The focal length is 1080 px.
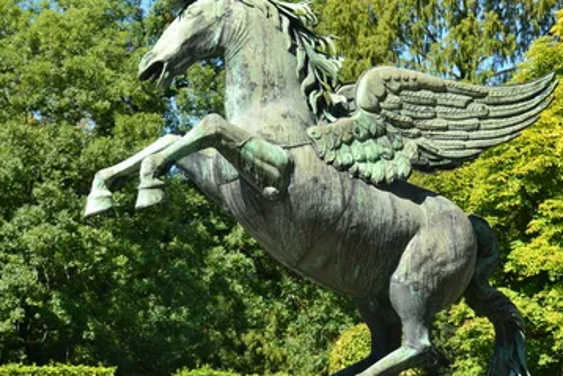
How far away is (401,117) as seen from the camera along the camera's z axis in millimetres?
6658

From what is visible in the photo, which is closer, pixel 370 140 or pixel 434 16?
pixel 370 140

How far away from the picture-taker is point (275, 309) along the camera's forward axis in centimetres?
2510

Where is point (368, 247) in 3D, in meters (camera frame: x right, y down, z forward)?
(0.51, 0.35, 6.27)

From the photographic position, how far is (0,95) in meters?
21.2

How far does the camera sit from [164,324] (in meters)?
21.8

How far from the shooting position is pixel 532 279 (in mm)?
21236

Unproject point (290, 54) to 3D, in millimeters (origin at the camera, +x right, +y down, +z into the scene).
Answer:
(52, -807, 6493)

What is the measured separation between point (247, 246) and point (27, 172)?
21.3 ft

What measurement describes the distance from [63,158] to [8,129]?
44.9 inches

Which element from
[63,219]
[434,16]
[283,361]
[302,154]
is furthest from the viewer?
[434,16]

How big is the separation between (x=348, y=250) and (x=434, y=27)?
24.7 metres

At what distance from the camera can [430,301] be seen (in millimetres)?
6400

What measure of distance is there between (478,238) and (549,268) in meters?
13.4

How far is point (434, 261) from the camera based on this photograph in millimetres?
6381

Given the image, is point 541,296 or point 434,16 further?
point 434,16

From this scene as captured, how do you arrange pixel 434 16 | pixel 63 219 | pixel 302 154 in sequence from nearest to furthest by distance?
1. pixel 302 154
2. pixel 63 219
3. pixel 434 16

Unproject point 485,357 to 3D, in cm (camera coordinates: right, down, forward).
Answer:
(403, 337, 2124)

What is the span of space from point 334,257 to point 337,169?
20.3 inches

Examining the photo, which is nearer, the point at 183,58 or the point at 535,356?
the point at 183,58

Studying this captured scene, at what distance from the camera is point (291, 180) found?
6.02m

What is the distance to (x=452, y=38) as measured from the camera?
2938 cm

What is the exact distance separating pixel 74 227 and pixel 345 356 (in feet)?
18.2
